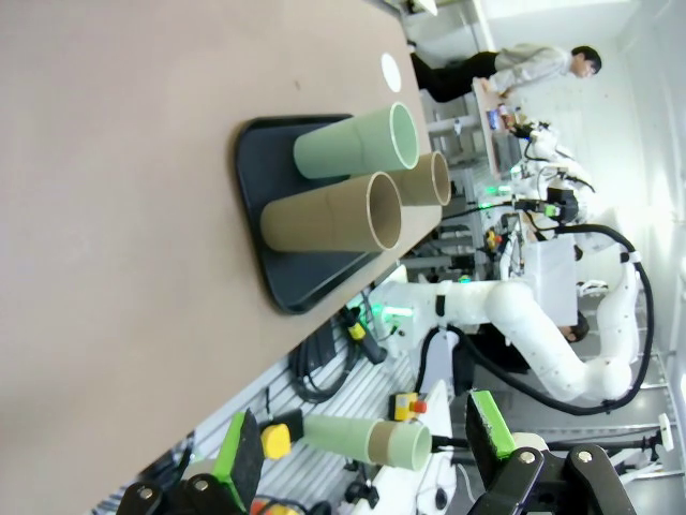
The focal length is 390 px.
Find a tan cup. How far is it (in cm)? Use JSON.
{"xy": [351, 215], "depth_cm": 39.5}
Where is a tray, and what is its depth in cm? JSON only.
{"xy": [298, 278], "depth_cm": 53.5}
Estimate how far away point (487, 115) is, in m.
1.989
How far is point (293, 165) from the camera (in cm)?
53.5
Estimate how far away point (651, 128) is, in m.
3.357
